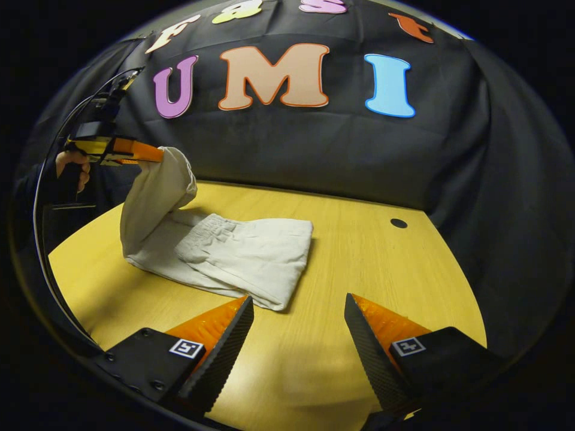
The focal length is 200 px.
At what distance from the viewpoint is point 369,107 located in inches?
17.68

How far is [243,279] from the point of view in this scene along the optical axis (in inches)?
10.38

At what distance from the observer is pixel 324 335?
21.0 cm

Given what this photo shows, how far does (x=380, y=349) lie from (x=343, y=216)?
0.482 metres

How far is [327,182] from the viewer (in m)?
0.621

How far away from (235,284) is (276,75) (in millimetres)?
629

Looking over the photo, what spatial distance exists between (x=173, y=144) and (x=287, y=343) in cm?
84.9

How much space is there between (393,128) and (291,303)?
1.930 ft

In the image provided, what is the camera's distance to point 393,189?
1.864ft

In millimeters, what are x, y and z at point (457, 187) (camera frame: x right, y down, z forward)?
(611, -124, 489)

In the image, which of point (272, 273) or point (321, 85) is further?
point (321, 85)

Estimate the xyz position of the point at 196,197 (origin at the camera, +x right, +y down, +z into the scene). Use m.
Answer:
(-0.326, -0.073, 0.635)

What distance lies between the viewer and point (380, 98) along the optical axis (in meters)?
0.424

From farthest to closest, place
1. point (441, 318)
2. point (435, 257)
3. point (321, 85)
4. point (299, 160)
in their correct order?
1. point (299, 160)
2. point (321, 85)
3. point (435, 257)
4. point (441, 318)

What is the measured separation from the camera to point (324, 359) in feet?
0.569

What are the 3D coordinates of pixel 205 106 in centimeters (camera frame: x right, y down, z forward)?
(-29.2, -43.4, 52.9)

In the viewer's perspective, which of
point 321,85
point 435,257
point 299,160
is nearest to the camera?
point 435,257

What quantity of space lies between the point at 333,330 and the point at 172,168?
451 millimetres

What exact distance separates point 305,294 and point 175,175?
1.242 feet

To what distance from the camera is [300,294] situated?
0.282 m

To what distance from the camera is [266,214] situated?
53.2 cm

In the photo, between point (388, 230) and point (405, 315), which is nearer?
point (405, 315)

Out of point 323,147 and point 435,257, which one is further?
point 323,147
